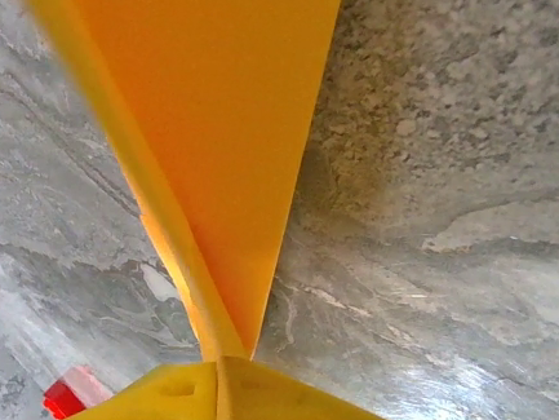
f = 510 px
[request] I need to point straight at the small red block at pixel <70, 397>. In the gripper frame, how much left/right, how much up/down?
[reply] Left: 13.8 cm, then down: 31.4 cm.
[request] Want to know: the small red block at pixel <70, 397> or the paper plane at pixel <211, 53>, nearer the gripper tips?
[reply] The paper plane.
